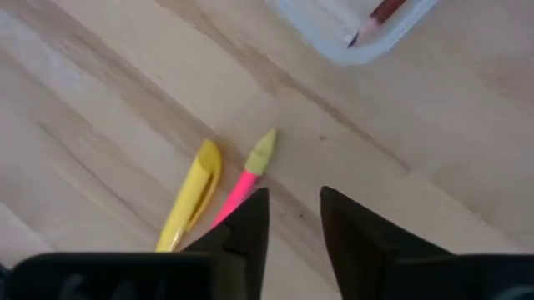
Prompt: How far must I translate sideways so my jaws align with the yellow pen seen at x=191, y=193? Round it. Tell me briefly.
Response: From here, 5 cm left.

Prompt: Looking at this frame, should the TCP go left to align with the yellow-green cap seen at x=261, y=154?
Response: Yes.

Prompt: How much does the wrist need to advance for the fingertips to be even with the yellow-green cap seen at x=261, y=154? Round it. Tell me briefly.
Response: 3 cm in the pointing direction.

Prompt: From the tips of the fingers, how far forward along the approach axis is the yellow pen seen at x=191, y=193? Round it. Answer in a sentence.
Response: I'd say 3 cm.

